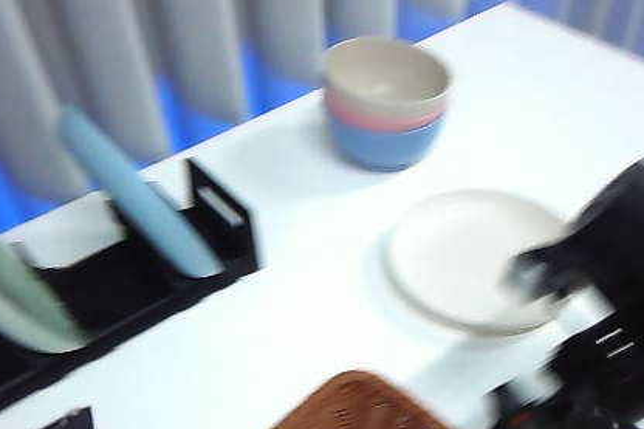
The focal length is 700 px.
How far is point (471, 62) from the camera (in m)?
1.041
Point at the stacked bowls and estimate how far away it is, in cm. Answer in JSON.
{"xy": [387, 102], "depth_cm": 75.8}
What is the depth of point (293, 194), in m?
0.831
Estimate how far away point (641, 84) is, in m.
0.998
